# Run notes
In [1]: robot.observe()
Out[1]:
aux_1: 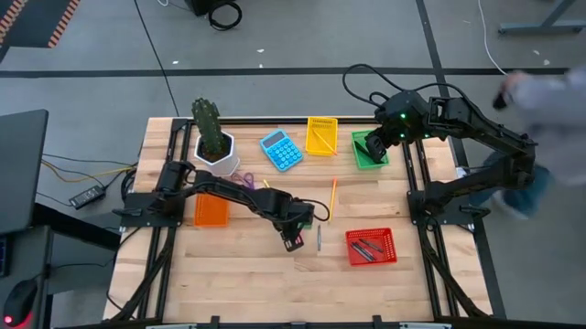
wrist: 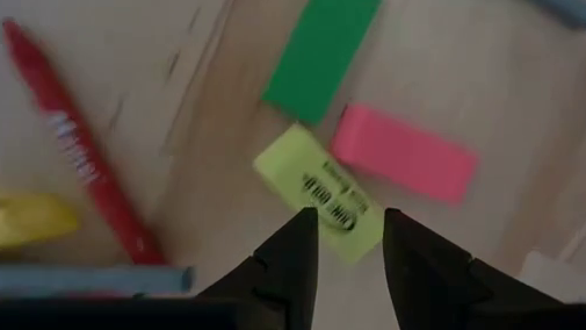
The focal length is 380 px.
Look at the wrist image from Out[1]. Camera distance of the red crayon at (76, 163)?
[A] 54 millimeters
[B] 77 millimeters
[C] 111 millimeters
[C]
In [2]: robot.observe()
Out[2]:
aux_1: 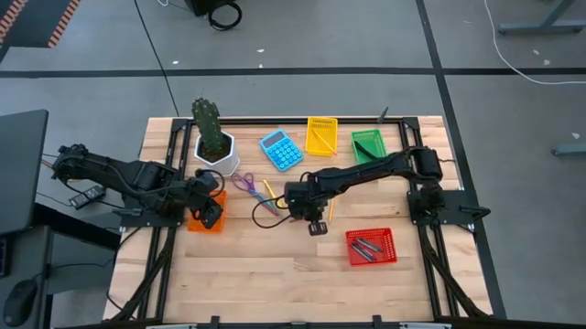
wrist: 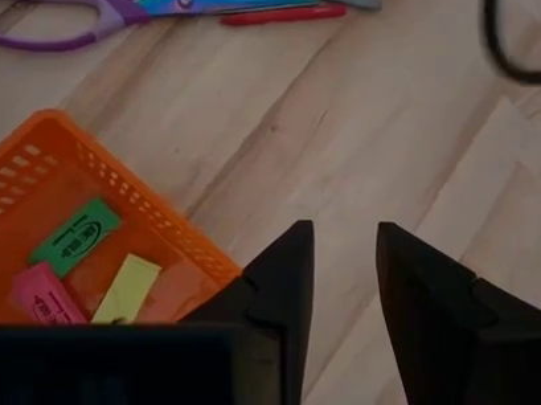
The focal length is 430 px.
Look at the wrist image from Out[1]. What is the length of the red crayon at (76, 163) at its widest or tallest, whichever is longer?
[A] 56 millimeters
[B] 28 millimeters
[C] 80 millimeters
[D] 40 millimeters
[C]
